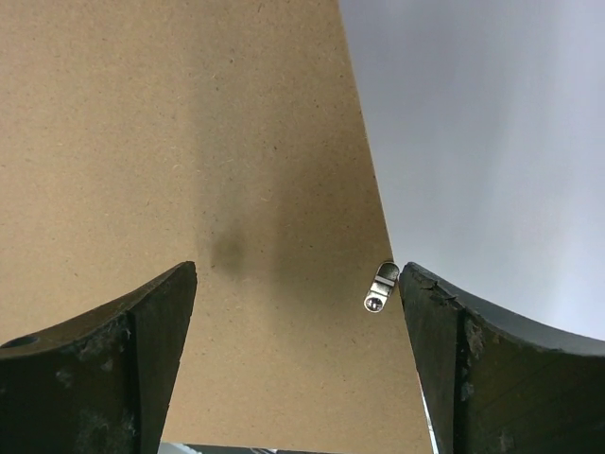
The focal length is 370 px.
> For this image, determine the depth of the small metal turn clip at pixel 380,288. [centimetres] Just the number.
14.2
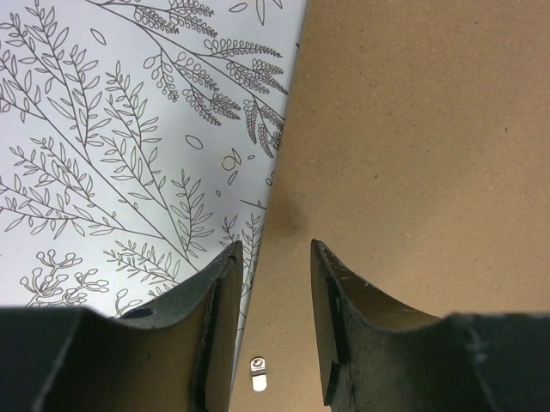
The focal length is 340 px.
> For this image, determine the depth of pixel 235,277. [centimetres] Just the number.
12.1
